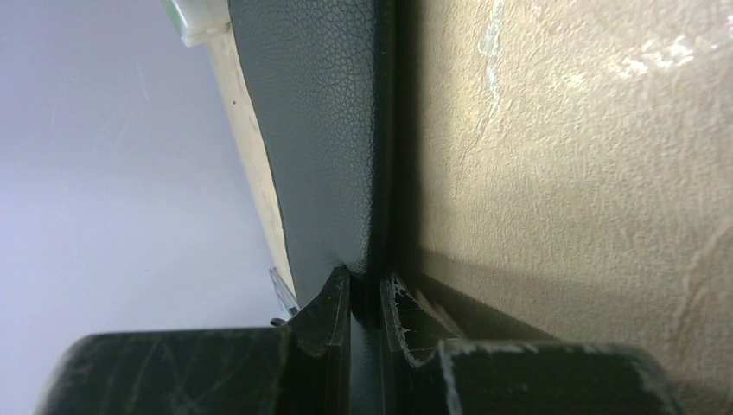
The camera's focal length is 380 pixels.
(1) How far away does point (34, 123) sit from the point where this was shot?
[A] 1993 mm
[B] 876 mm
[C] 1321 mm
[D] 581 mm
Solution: D
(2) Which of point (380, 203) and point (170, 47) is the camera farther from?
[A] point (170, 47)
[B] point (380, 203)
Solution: A
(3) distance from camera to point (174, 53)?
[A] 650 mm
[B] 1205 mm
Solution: A
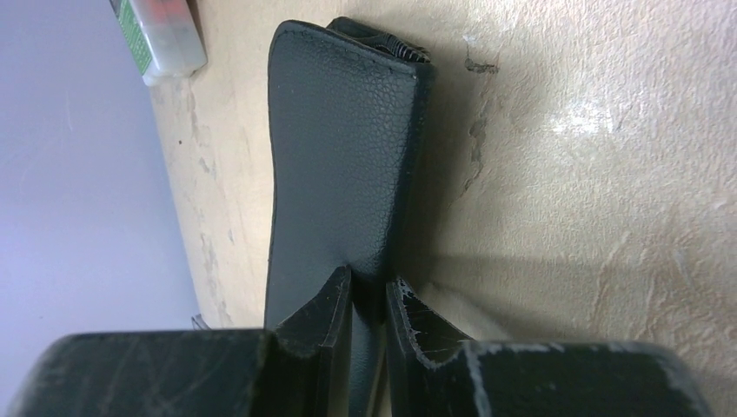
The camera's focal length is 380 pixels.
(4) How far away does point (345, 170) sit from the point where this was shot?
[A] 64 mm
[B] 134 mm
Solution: B
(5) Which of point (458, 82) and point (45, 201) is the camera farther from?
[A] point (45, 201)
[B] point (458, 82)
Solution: A
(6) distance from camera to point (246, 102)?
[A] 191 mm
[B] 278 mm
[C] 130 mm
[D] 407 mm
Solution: B
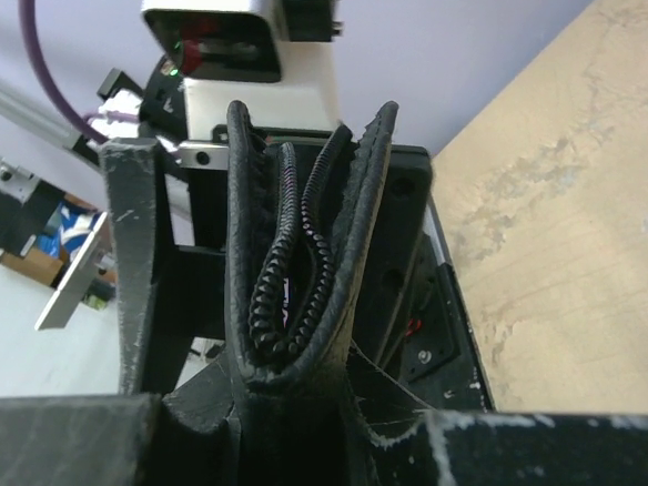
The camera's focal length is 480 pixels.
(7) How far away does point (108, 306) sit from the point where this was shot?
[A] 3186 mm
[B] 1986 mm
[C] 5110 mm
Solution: A
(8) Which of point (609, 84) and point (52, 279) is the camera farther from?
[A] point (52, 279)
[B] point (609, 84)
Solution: A
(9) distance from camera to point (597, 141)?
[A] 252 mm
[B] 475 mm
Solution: B
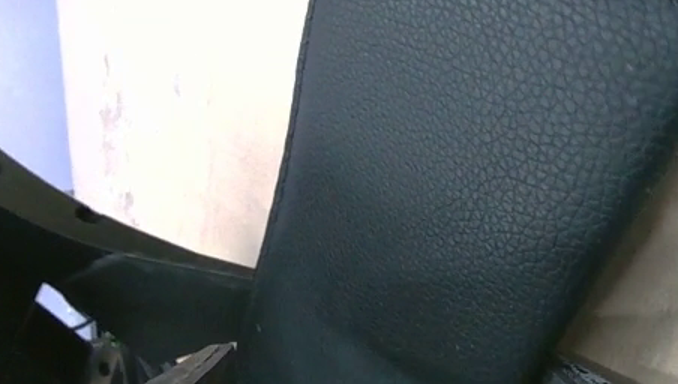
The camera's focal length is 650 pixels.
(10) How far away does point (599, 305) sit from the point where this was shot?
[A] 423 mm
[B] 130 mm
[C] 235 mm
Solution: B
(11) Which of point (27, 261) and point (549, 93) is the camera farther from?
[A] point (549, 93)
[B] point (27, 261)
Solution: B
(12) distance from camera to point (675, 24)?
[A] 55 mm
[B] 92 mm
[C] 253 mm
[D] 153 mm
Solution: B
